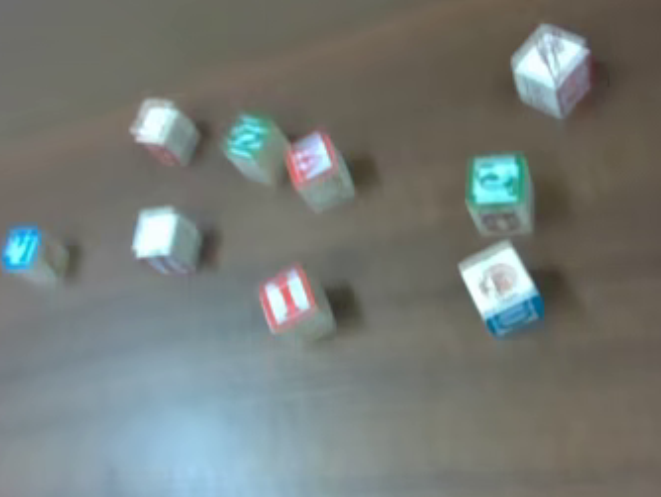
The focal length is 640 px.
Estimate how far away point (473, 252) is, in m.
0.365
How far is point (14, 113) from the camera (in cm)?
56.1
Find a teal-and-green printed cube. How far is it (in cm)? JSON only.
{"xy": [501, 191], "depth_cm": 34.0}
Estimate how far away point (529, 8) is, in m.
0.415
